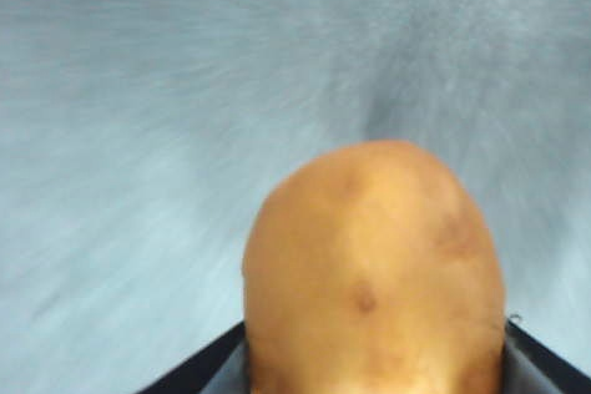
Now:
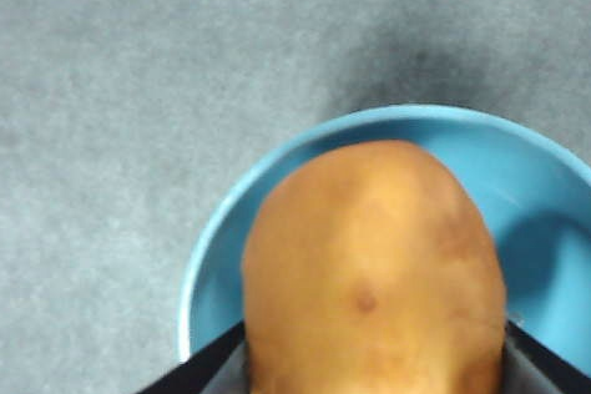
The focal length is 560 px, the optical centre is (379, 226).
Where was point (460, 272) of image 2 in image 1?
moved
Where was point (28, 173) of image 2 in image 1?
out of view
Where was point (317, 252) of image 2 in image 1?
moved
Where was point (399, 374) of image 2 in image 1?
moved
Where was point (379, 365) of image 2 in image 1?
moved
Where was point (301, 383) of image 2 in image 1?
moved
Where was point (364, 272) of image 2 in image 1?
moved
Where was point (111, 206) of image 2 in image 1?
out of view
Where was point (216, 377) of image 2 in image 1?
on the gripper
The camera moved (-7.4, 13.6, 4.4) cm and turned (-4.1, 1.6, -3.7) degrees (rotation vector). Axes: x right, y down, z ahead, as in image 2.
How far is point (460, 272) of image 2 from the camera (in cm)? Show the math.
In image 1: it moved, so can't triangulate
Estimated depth ≈ 10.4 cm
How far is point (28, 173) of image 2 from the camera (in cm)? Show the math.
In image 1: out of view, so can't triangulate
Estimated depth ≈ 19.3 cm
